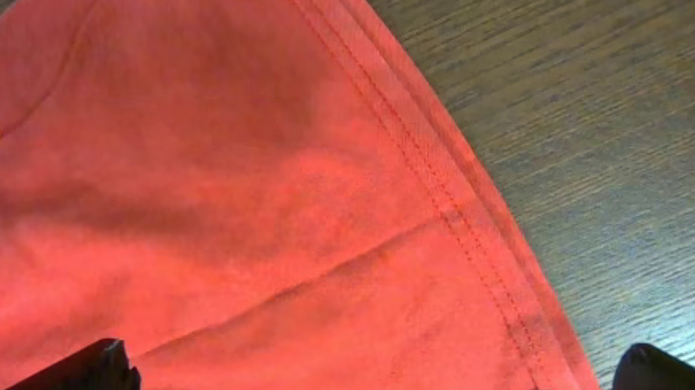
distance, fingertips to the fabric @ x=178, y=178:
13.4 cm
